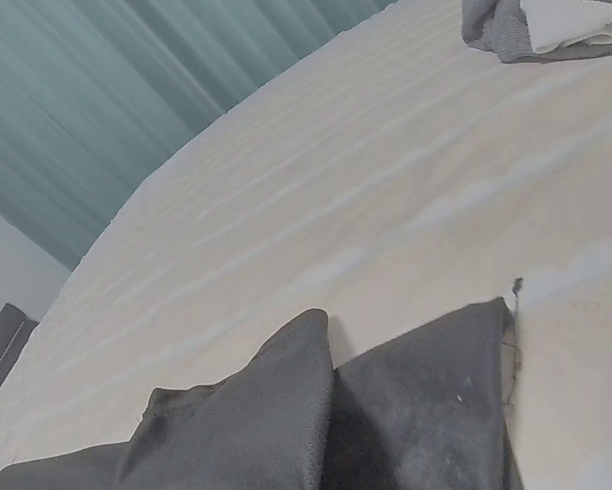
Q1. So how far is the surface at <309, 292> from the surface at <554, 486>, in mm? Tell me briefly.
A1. Roughly 165 mm.

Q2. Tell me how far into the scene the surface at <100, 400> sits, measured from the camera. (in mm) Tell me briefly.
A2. Close to 302 mm.

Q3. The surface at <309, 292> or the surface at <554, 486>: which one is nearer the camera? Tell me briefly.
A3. The surface at <554, 486>.

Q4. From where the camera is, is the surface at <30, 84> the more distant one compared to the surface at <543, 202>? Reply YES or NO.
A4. YES

